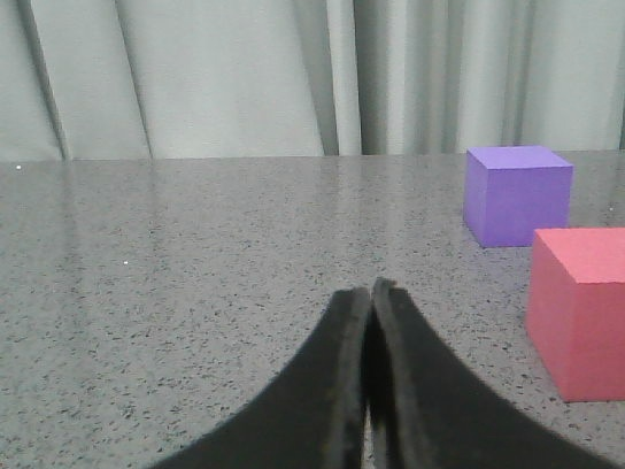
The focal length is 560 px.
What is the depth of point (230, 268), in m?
0.380
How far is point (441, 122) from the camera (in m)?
0.675
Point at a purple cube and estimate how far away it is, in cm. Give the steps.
Pixel: (517, 185)
Endpoints: (464, 196), (569, 196)
Apparent span = 569 − 464 = 105 px
Actual span ≈ 8.0 cm
Distance from the camera = focal length × actual span / apparent span = 560 × 8.0 / 105 = 42.7 cm
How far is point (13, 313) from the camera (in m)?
0.329
